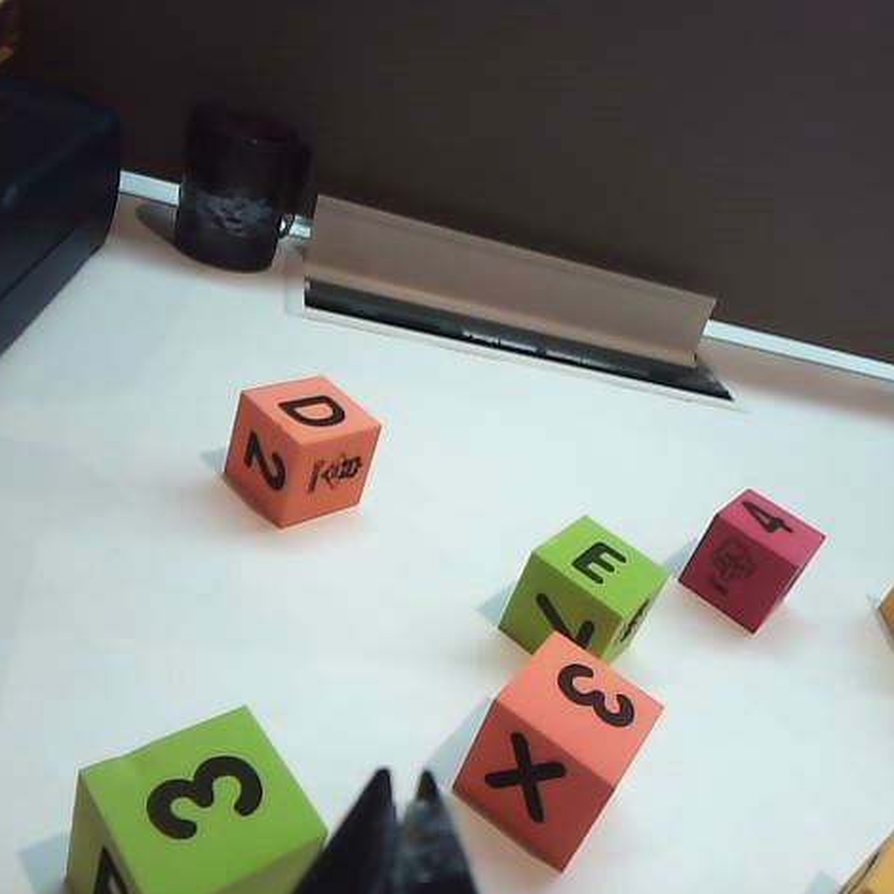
### Is the black mug or the pink block at pixel (x=756, y=550) the larger object in real life?
the black mug

### Which 3D move takes the green block at pixel (x=196, y=822) to the pink block at pixel (x=756, y=550), stated as camera left/right, up/down and forward/back distances? Give it in cm.
right by 22 cm, up by 5 cm and forward by 23 cm

### In terms of the image's left and right, which way does the black mug go to reach the pink block at pixel (x=756, y=550)?
right

